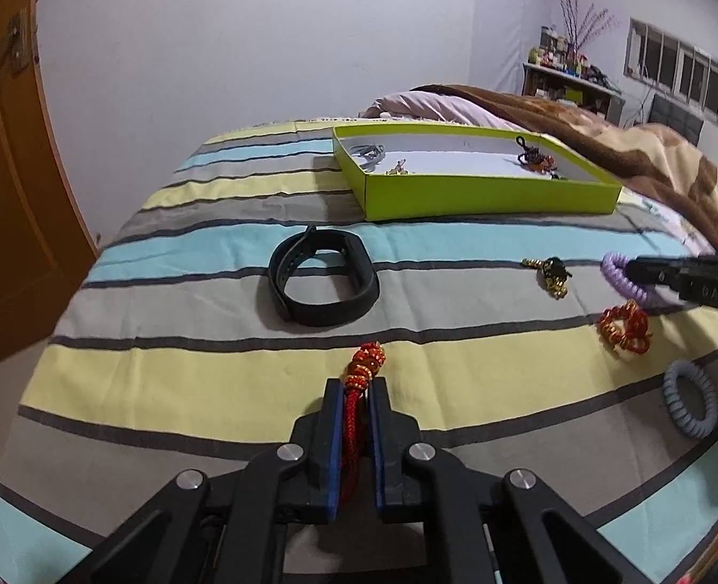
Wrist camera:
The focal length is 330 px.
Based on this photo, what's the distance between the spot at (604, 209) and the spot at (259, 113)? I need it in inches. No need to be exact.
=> 49
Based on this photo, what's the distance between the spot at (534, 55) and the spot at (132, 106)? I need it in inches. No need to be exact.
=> 100
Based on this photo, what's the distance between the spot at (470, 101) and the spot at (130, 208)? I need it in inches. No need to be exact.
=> 48
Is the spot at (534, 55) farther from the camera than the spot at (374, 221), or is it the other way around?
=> spot at (534, 55)
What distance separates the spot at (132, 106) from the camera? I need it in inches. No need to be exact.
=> 32
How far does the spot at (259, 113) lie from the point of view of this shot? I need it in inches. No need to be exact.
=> 44
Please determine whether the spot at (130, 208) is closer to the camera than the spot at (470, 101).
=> no
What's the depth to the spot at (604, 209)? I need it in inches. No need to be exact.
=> 10
